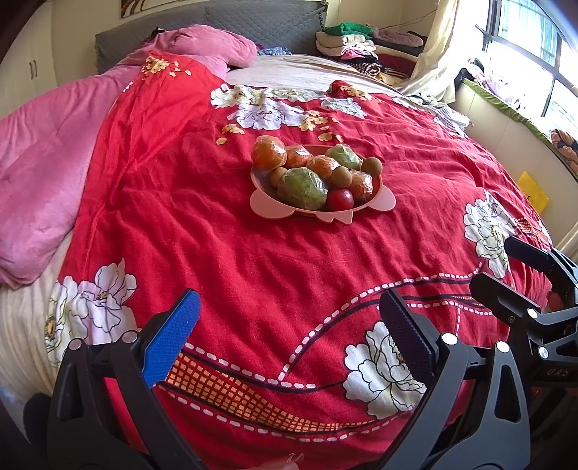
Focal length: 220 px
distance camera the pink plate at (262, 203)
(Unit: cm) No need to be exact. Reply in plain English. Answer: The distance between the lens and the pink plate at (262, 203) is 22 centimeters.
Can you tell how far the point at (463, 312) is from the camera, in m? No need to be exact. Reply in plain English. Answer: Along the camera's viewing axis, the point at (463, 312) is 0.16 meters out.
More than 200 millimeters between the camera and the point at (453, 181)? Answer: yes
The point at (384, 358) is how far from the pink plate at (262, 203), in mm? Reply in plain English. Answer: The point at (384, 358) lies at a distance from the pink plate at (262, 203) of about 177 millimeters.
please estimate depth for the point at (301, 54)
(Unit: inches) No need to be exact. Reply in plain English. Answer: The point at (301, 54) sits 61 inches from the camera.
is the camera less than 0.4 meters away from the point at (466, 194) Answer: yes
